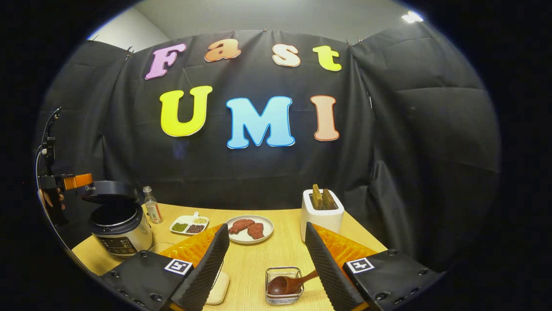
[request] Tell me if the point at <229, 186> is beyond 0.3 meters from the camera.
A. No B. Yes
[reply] B.
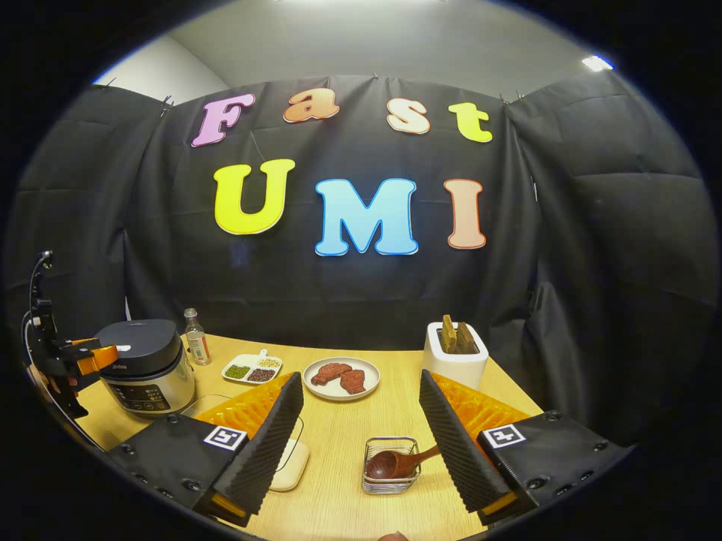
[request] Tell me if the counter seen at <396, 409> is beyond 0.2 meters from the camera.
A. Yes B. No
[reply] A.
